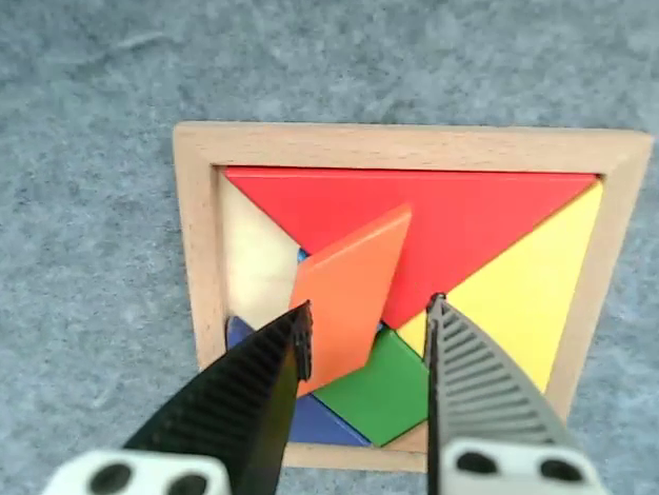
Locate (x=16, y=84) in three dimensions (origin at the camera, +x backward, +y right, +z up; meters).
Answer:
(-0.126, -0.083, 0.043)

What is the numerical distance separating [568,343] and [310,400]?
0.268 feet

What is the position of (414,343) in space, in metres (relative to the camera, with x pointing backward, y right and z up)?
(-0.144, 0.026, -0.029)

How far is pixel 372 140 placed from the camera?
0.120 m

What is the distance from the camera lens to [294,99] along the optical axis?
12.5 centimetres

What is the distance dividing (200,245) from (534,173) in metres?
0.091

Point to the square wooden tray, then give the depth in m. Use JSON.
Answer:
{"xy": [195, 238], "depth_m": 0.133}

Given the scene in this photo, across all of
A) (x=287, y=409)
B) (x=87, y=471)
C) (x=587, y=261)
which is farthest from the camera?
(x=587, y=261)

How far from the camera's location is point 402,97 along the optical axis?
0.123 m

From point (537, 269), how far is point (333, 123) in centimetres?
6.9

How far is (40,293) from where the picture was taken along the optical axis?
15.3 cm

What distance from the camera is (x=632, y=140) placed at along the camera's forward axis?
118 mm

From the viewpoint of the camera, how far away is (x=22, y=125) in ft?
0.429

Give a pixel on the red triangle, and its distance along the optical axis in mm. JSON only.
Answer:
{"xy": [467, 217], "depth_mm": 127}

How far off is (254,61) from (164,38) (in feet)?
0.075

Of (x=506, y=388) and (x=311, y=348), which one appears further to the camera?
(x=311, y=348)

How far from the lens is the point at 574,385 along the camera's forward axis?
149mm

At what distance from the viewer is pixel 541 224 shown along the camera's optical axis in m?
0.127
